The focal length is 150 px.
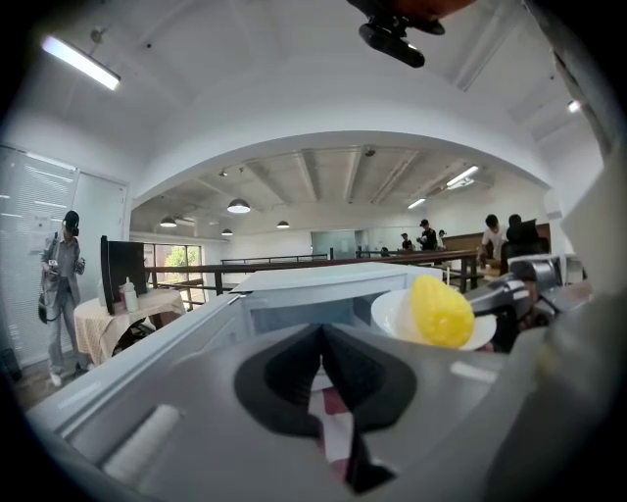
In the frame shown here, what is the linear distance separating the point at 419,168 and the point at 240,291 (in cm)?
495.6

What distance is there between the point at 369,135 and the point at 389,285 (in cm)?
148.7

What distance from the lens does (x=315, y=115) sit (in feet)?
3.673

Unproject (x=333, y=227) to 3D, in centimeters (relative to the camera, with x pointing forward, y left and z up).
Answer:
(501.9, -64.0, 81.1)

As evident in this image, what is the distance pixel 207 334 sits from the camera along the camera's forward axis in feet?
0.378

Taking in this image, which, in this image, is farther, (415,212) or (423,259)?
(415,212)

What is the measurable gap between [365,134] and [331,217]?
3937 millimetres

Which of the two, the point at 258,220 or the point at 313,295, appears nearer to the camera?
the point at 313,295

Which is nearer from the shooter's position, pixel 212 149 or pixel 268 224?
pixel 212 149

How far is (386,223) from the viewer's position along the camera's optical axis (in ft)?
15.995

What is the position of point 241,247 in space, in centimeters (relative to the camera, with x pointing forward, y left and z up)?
(517.3, 274.6, 14.4)

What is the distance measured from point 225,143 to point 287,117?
710 mm

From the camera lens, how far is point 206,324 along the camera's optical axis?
12.0 centimetres

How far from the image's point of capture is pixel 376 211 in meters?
4.940

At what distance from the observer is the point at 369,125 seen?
1067 millimetres

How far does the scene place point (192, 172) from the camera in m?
1.396

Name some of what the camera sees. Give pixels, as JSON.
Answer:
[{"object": "corn", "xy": [436, 313]}]

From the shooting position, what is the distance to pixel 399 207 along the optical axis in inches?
189.67
